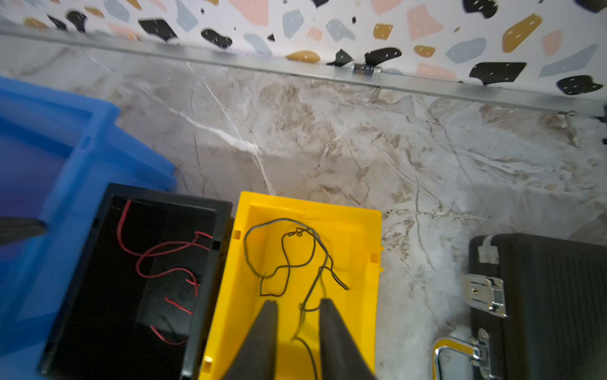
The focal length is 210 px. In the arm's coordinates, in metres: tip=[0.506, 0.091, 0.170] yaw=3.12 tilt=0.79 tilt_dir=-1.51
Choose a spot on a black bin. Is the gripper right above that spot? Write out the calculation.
Black bin: pixel (104, 343)
Going straight down, the gripper lands at: (309, 284)
Offset right in the picture ~ -0.194 m
Offset up in the picture ~ -0.050 m
Picture right, in the arm's axes = (cos(yaw), sin(yaw)) = (cos(3.12), sin(3.12)) = (-1.000, 0.022)
Picture up, in the arm's axes = (-sin(yaw), cos(yaw)) = (-0.022, -1.000)
Move = offset right * picture right + offset up * picture up = -0.194 * (-1.000, 0.022) + (-0.050) * (-0.022, -1.000) = (0.195, 0.046) m
Target = tip + move = (0.506, 0.091) + (0.195, 0.046) = (0.701, 0.137) m
Length of the move = sqrt(0.195**2 + 0.046**2) = 0.200 m
Lined up (within 0.02 m)? 0.200 >= 0.02, so no
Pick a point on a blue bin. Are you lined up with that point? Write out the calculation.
Blue bin: pixel (47, 156)
Going straight down, the gripper lands at: (309, 284)
Offset right in the picture ~ -0.312 m
Offset up in the picture ~ 0.128 m
Picture right, in the arm's axes = (cos(yaw), sin(yaw)) = (cos(3.12), sin(3.12)) = (-1.000, 0.022)
Picture up, in the arm's axes = (-sin(yaw), cos(yaw)) = (-0.022, -1.000)
Move = offset right * picture right + offset up * picture up = -0.312 * (-1.000, 0.022) + 0.128 * (-0.022, -1.000) = (0.309, -0.135) m
Target = tip + move = (0.506, 0.091) + (0.309, -0.135) = (0.815, -0.044) m
Length of the move = sqrt(0.309**2 + (-0.135)**2) = 0.337 m
Lined up (within 0.02 m)? 0.337 >= 0.02, so no
